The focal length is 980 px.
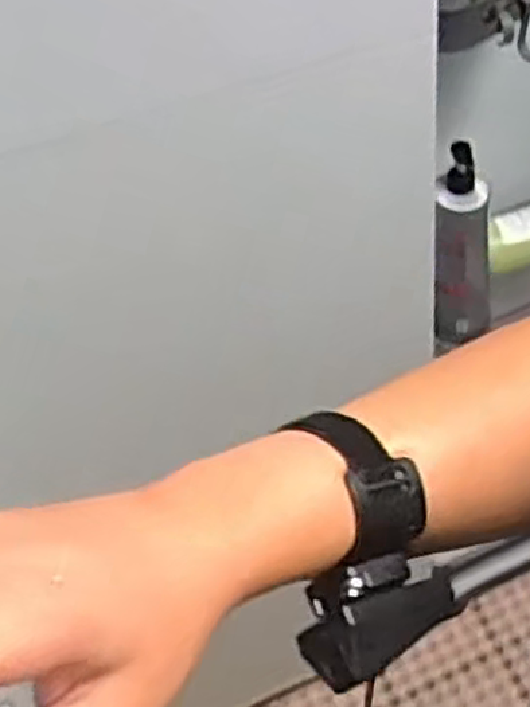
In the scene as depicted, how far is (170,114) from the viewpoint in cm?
92.8

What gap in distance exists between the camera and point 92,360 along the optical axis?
1.138 meters

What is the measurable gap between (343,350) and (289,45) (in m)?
0.406

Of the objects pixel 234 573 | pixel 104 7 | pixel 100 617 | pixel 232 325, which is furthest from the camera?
pixel 232 325

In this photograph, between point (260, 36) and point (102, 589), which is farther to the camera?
point (260, 36)

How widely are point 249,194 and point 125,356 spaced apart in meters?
0.252

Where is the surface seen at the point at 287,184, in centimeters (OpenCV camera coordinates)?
(2.4, -17.5, 101.5)

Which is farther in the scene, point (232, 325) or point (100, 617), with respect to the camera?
point (232, 325)

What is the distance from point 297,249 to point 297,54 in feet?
0.829

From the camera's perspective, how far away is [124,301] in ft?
3.614

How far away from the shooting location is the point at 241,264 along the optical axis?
108.5cm

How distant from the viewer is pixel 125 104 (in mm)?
918

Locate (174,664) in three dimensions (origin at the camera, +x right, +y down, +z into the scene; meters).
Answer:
(-0.028, 0.099, 0.323)

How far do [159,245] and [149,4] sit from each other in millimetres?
305

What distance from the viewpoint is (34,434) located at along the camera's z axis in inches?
46.00

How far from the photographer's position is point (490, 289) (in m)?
1.109

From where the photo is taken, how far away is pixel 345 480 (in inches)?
15.40

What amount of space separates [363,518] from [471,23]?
0.521m

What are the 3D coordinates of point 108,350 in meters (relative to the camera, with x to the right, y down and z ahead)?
(-0.172, -0.005, 1.135)

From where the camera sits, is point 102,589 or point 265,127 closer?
point 102,589

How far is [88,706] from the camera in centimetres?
30.8

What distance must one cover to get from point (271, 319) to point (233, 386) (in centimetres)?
9.8

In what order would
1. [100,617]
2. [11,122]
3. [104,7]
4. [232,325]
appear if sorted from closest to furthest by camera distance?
[100,617] < [104,7] < [11,122] < [232,325]
